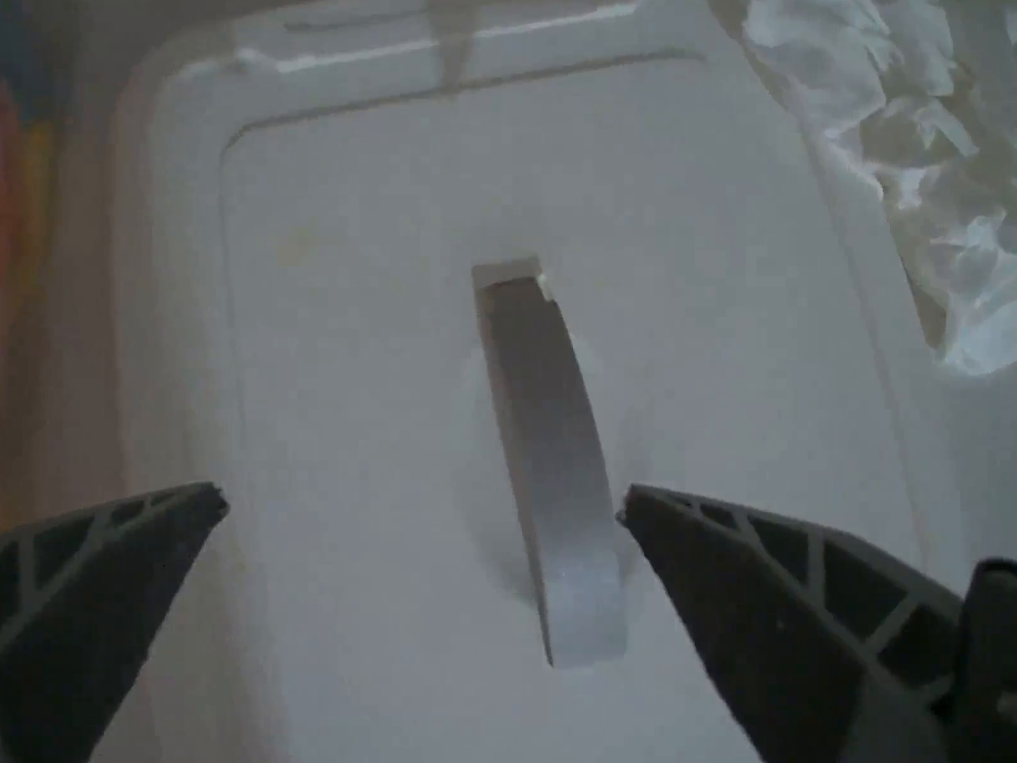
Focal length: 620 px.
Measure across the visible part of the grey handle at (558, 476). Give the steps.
Actual size ≈ 14.0 cm
Opposite edges: (511, 261), (599, 661)
Size in pixels = sqrt((599 - 511)^2 + (661 - 261)^2) = 410 px
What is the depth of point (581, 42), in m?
0.248
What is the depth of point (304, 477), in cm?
21.5
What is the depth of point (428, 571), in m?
0.206
